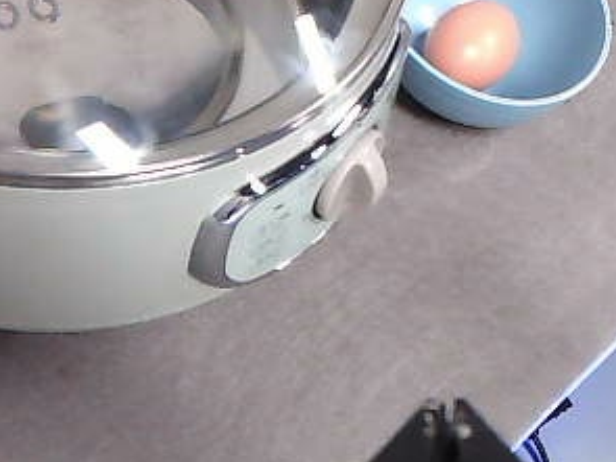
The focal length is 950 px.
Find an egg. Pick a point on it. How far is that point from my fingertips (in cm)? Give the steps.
Where the fingertips would meet: pixel (445, 431), depth ≈ 13.3 cm
Egg: pixel (475, 44), depth ≈ 46.5 cm
Ahead = object depth - fingertip depth = 46.5 - 13.3 = 33.2 cm
Right of the fingertips ≈ 1.4 cm
Down from the fingertips ≈ -12.3 cm
Total distance = √(ahead² + right² + down²) = √(33.2² + 1.4² + (-12.3)²) = 35.4 cm
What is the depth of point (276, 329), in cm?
40.9
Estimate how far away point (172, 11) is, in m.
0.41
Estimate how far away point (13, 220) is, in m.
0.28
